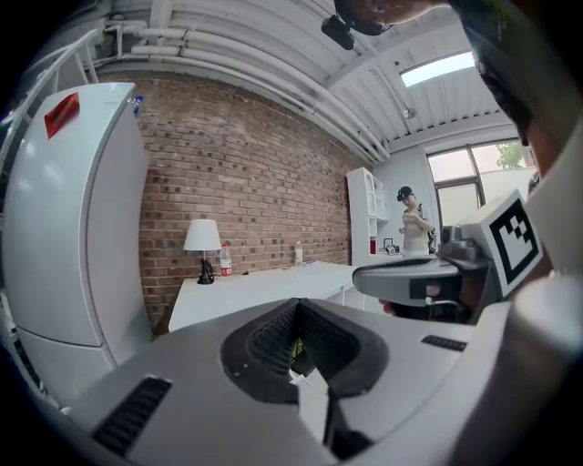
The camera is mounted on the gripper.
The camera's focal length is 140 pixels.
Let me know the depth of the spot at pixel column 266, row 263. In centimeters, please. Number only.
106.4
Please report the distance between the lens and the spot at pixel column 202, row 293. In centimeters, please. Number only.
52.9
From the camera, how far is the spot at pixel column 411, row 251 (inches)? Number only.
50.0
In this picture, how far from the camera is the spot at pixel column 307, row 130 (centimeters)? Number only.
144.3
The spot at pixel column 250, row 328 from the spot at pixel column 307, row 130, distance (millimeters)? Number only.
1881
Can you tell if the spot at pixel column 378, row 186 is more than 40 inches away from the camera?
yep
